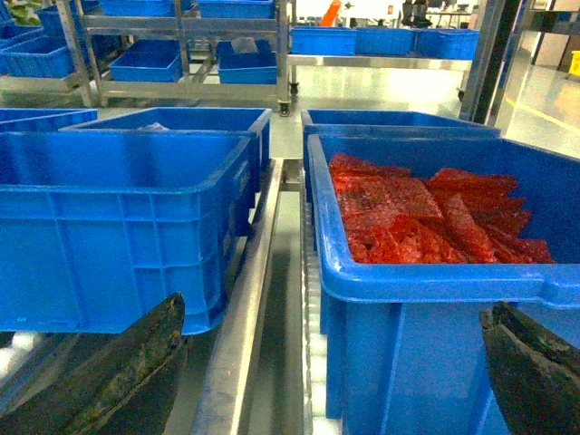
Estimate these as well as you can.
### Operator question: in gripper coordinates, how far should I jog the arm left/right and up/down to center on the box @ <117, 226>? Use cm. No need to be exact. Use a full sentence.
To center the box @ <117, 226> on the tool axis, the gripper moves 17 cm left and 10 cm down.

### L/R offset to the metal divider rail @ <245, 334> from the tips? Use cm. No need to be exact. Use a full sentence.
Relative to the jaws, the side-to-side position of the metal divider rail @ <245, 334> is 6 cm left.

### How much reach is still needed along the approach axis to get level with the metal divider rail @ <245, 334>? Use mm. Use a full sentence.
To be level with the metal divider rail @ <245, 334>, the gripper must still advance 183 mm.

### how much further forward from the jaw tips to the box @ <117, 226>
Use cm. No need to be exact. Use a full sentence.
Moving straight along its axis, the tool tip reaches the level of the box @ <117, 226> after 21 cm.

